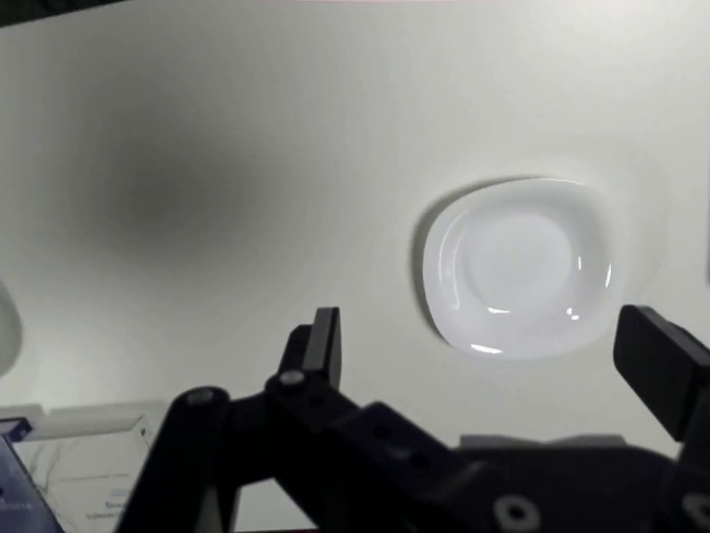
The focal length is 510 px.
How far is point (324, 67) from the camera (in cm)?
51.0
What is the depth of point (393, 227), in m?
0.574
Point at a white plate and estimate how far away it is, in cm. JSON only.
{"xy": [525, 265], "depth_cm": 57.7}
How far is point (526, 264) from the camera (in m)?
0.577
